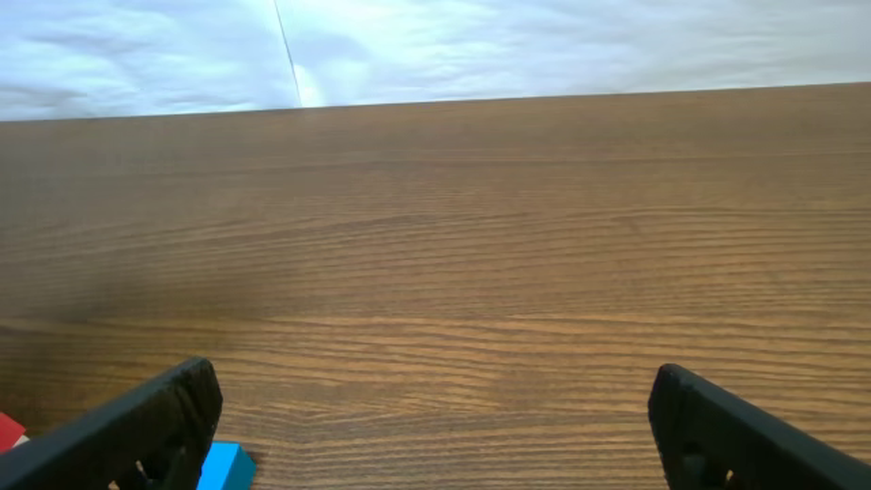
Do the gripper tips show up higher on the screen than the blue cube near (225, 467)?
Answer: Yes
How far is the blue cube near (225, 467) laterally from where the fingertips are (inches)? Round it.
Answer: Left: 4 inches
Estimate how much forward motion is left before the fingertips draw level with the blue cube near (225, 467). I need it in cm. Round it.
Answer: 7 centimetres
